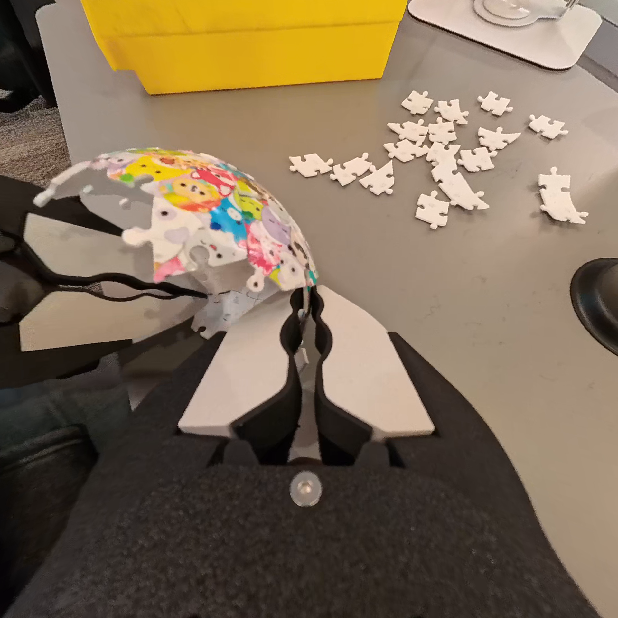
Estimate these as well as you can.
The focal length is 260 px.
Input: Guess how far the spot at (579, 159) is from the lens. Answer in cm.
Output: The spot at (579, 159) sits about 26.1 cm away.
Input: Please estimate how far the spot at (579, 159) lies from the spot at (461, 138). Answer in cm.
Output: Straight line: 11.7 cm.
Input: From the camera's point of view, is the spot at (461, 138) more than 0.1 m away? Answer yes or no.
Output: yes
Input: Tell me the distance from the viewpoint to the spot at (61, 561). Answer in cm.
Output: 4.3 cm or so.
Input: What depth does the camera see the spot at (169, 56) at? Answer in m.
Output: The depth is 0.253 m.
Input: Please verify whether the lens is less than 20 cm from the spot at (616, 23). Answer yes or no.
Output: no
